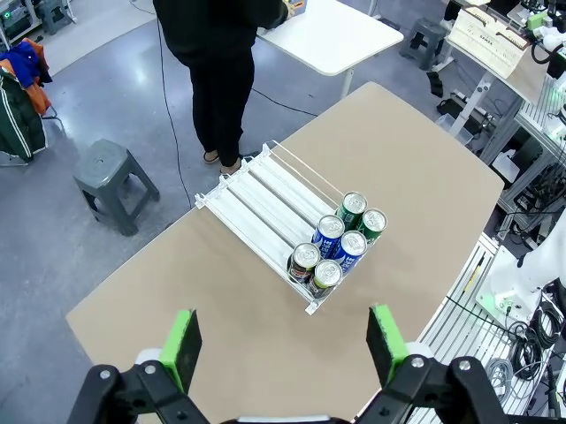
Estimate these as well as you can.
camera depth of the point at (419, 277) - 71.6 cm
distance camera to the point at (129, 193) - 174.6 cm
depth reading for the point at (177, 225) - 73.0 cm
